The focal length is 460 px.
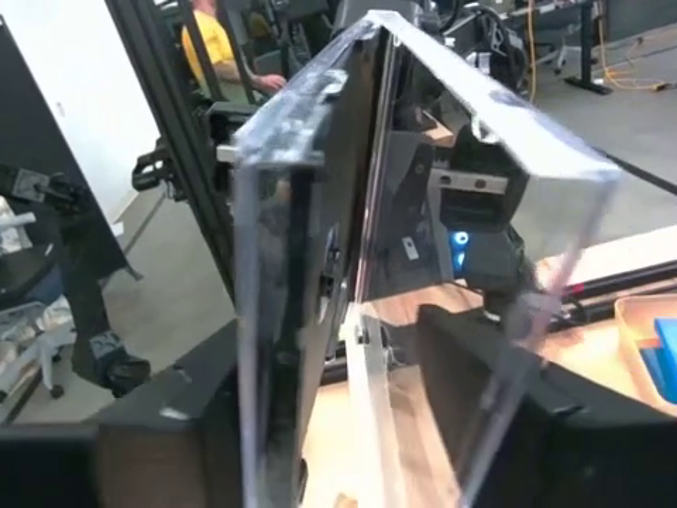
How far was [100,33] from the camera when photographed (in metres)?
3.201

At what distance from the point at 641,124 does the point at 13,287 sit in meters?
3.955

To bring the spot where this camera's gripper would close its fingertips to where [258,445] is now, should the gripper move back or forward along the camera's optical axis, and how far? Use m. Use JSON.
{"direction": "back", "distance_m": 0.028}

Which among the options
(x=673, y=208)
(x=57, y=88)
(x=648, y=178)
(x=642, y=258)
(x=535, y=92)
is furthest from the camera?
(x=535, y=92)

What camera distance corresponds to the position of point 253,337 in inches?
3.02

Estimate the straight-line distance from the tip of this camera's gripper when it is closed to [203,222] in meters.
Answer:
0.502

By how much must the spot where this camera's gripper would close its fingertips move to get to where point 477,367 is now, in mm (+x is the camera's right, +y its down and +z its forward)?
(19, 2, -31)

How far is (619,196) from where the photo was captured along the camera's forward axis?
2.564 metres

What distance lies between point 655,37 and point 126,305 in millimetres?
5367

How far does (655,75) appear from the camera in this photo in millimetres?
3926

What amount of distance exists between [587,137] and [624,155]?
0.430m

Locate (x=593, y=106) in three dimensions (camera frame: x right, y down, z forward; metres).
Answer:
(2.068, -1.201, 3.841)

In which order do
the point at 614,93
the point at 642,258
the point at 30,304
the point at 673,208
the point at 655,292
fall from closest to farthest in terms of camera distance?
the point at 655,292, the point at 642,258, the point at 30,304, the point at 673,208, the point at 614,93

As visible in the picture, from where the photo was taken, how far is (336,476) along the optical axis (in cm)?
57.8

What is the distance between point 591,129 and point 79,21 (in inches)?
147.68

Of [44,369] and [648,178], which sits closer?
[44,369]

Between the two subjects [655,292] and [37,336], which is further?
[37,336]

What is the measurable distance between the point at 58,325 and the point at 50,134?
117.5cm

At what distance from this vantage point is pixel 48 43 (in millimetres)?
2950

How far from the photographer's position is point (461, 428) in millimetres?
86

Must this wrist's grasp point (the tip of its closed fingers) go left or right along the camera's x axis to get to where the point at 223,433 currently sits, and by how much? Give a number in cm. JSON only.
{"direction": "left", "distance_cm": 2.1}

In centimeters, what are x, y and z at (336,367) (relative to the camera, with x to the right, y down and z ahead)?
(-0.5, 17.9, 72.9)

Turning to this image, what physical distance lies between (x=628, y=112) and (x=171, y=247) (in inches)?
142.47

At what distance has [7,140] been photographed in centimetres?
257.3

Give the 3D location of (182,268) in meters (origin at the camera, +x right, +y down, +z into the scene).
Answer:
(-1.093, 0.103, 3.162)

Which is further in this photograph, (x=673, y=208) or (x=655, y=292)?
(x=673, y=208)

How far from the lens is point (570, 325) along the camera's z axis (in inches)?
27.45
